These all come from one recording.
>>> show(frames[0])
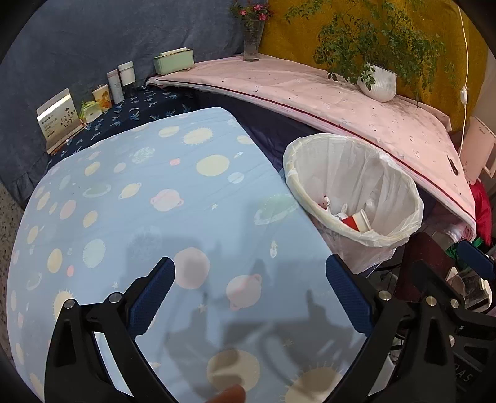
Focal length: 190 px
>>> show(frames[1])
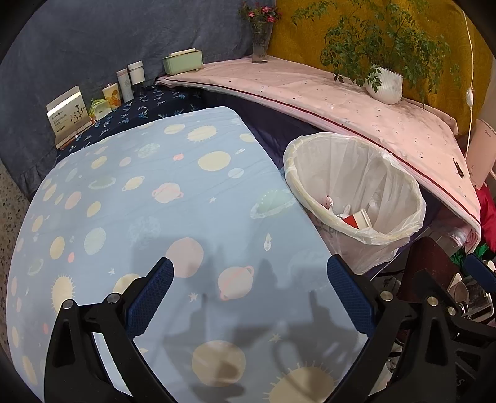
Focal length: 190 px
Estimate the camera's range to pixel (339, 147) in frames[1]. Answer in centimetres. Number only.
35.8
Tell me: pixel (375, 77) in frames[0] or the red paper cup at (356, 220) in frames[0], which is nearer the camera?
red paper cup at (356, 220) in frames[0]
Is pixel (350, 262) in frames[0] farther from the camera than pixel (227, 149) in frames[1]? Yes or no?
No.
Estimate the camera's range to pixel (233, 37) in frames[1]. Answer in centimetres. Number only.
88.6
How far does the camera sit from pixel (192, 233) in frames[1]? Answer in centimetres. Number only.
21.9
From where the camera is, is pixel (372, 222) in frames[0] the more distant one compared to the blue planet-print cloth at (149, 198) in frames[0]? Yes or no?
Yes.
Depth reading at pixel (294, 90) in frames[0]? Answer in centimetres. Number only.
48.5
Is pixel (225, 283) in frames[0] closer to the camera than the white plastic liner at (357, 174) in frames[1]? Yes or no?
Yes.
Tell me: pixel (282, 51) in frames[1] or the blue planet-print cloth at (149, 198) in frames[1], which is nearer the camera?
blue planet-print cloth at (149, 198) in frames[1]
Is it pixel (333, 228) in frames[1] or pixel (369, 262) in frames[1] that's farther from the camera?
pixel (369, 262) in frames[1]
